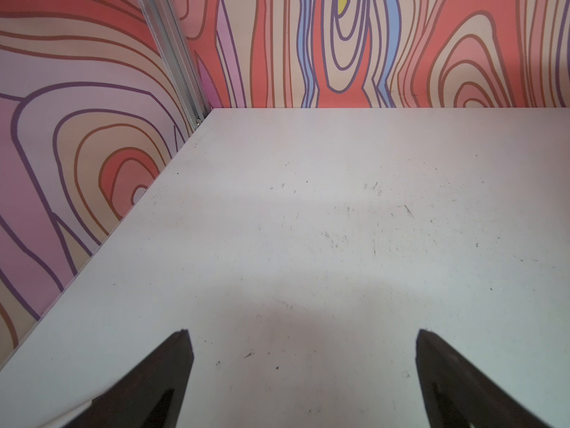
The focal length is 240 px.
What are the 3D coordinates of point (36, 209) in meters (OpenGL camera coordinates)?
(-0.250, 0.005, -0.261)

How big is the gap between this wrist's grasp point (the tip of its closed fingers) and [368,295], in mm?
109

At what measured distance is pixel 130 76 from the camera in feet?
1.15

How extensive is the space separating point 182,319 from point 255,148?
0.22 meters

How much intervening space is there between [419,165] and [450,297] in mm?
156

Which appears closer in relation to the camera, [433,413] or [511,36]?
[433,413]

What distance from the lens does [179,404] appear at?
9.1cm

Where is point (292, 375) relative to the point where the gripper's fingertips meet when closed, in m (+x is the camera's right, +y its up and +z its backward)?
(-0.001, -0.052, -0.065)

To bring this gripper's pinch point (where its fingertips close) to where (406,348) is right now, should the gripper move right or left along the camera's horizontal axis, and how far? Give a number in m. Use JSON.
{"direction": "right", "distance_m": 0.076}

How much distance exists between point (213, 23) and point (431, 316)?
466 millimetres

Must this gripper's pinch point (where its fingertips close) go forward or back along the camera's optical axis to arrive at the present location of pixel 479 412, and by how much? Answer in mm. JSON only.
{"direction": "back", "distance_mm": 36}

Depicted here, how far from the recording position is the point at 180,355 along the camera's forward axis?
9.2 cm

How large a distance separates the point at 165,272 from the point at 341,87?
366 mm

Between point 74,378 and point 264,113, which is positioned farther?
point 264,113

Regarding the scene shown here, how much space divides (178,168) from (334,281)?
0.25m

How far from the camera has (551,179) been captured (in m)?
0.23

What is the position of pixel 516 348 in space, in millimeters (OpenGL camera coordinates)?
(154, -83, -148)

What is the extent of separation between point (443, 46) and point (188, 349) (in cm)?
44.9

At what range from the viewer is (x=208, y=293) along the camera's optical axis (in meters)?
0.21

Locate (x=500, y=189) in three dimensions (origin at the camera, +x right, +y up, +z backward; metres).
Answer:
(0.226, 0.024, -0.234)

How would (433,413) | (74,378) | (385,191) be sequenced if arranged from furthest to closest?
(385,191) → (74,378) → (433,413)

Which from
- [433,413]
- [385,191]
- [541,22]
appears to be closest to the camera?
[433,413]

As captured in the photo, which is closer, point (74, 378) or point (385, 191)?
point (74, 378)

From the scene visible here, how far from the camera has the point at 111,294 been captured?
222 millimetres

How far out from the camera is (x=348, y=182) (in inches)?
10.69

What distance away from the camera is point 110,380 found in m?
0.18

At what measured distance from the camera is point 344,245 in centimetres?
21.8
